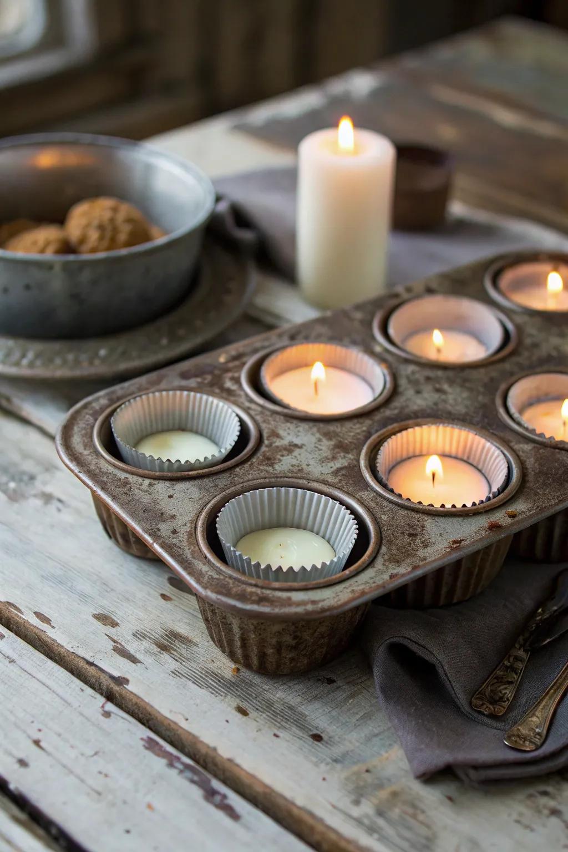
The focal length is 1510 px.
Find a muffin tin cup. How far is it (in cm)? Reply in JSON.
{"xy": [279, 638], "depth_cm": 62.0}
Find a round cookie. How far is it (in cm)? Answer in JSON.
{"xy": [105, 226], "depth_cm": 78.7}
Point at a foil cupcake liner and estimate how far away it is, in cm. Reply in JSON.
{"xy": [286, 516], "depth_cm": 66.3}
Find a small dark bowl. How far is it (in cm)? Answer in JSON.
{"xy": [421, 187], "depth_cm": 90.8}
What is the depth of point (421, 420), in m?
0.697
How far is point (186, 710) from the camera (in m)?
0.623
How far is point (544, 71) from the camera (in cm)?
118.1
